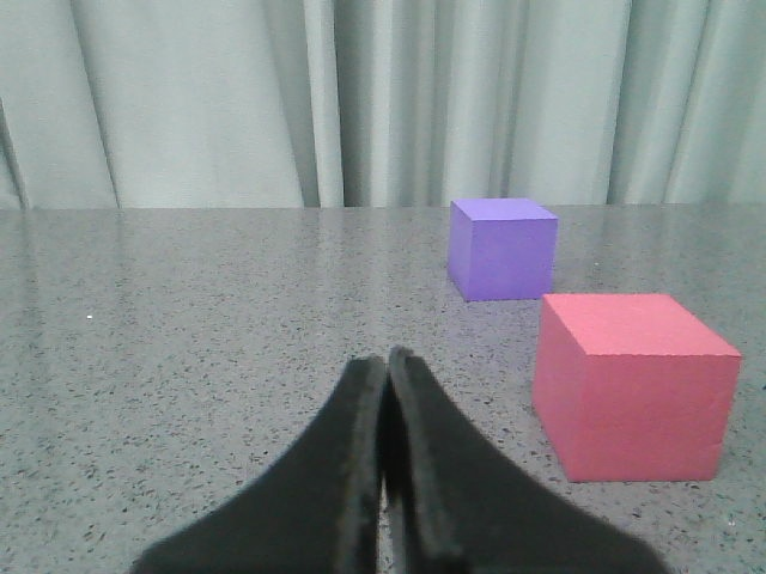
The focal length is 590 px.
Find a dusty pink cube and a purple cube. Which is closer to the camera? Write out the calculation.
Dusty pink cube: pixel (634, 385), depth: about 22.6 cm
Purple cube: pixel (500, 238), depth: about 39.8 cm
Comparison: 22.6 < 39.8
Closer to the camera: dusty pink cube
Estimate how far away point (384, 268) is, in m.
0.475
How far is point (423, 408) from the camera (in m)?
0.095
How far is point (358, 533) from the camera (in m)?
0.064
